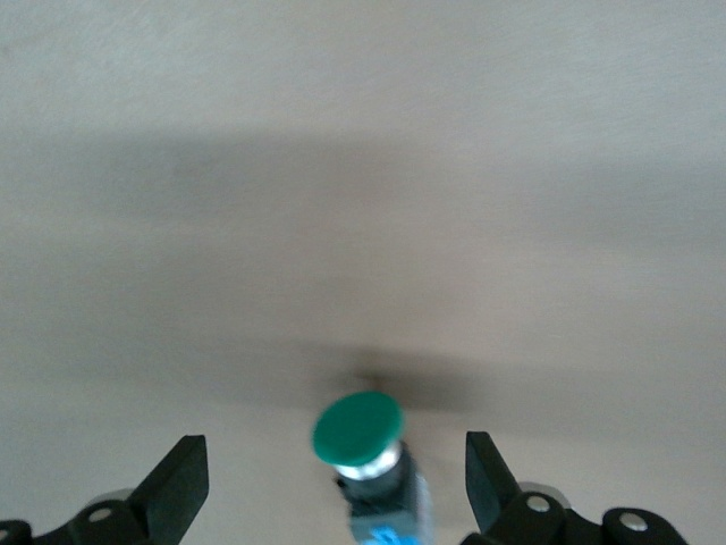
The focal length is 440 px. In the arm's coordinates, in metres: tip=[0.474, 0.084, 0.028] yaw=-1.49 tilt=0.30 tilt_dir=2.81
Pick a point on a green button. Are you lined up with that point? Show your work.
Green button: pixel (356, 428)
Where the gripper would land: (345, 416)
Offset right in the image ≈ 0.005 m
Offset up in the image ≈ -0.002 m
Image right, in the arm's axes = (cos(yaw), sin(yaw)) = (cos(-1.49), sin(-1.49)) = (0.081, -0.997)
Image up, in the arm's axes = (-sin(yaw), cos(yaw)) = (0.997, 0.081)
Move = offset right * image right + offset up * image up = 0.005 * (0.081, -0.997) + (-0.002) * (0.997, 0.081) = (-0.002, -0.005) m
New position = tip + move = (0.474, 0.084) + (-0.002, -0.005) = (0.472, 0.079) m
Distance to move = sqrt((-0.002)^2 + (-0.005)^2) = 0.005 m
Lined up (within 0.02 m)? 0.005 < 0.02, so yes
